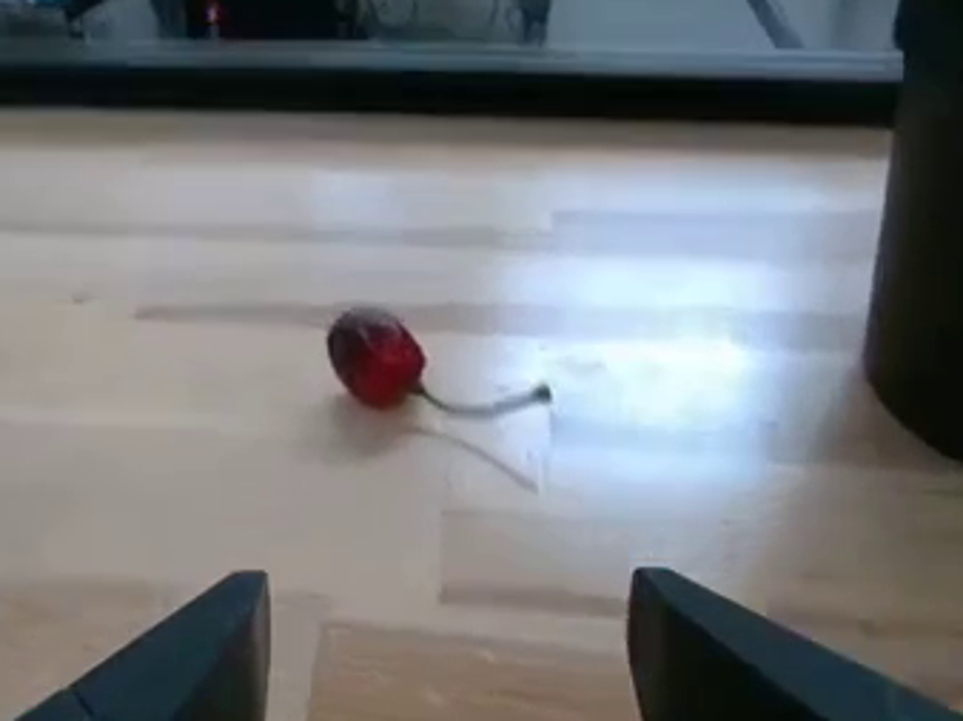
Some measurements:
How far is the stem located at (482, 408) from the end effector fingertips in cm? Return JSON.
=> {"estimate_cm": 12.0}
